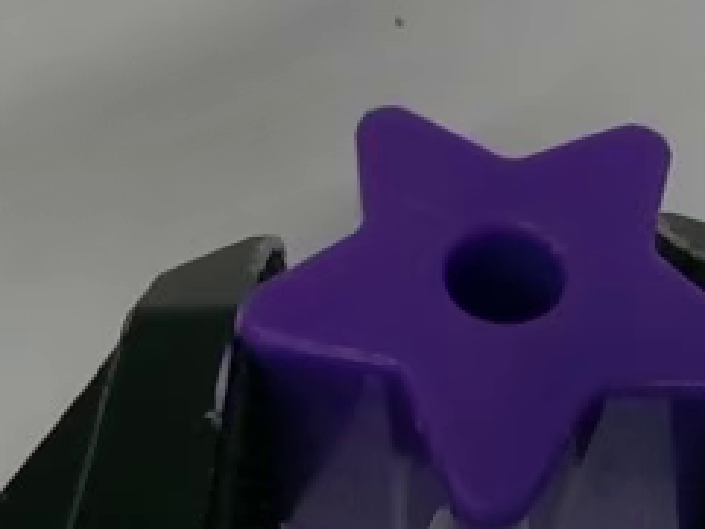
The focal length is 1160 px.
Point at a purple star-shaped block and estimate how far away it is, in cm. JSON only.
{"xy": [507, 334], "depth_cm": 7.3}
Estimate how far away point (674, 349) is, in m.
0.071
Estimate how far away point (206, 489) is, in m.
0.063
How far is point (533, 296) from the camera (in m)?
0.082
